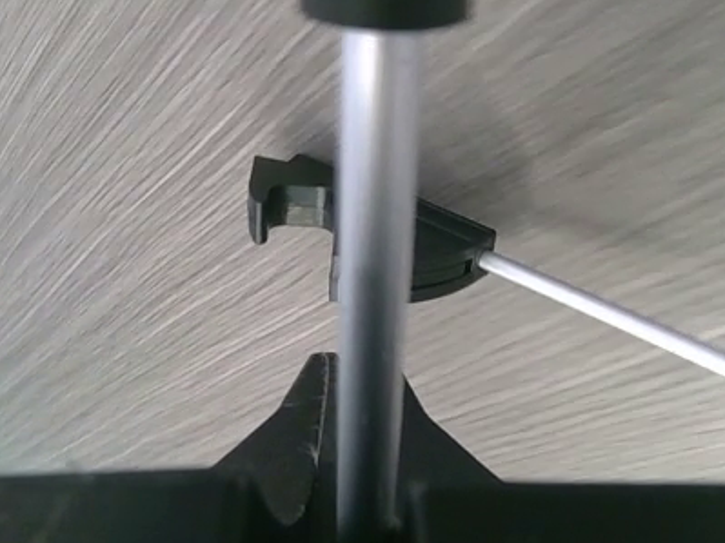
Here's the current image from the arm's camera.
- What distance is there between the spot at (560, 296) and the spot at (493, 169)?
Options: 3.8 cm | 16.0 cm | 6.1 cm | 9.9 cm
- 3.8 cm
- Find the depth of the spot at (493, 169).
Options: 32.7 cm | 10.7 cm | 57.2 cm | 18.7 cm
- 18.7 cm
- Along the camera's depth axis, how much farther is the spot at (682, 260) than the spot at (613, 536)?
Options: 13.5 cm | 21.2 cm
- 13.5 cm
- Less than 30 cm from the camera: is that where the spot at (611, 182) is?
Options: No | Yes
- Yes
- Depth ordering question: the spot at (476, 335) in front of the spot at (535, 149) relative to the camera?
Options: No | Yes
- No
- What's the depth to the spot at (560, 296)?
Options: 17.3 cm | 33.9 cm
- 17.3 cm
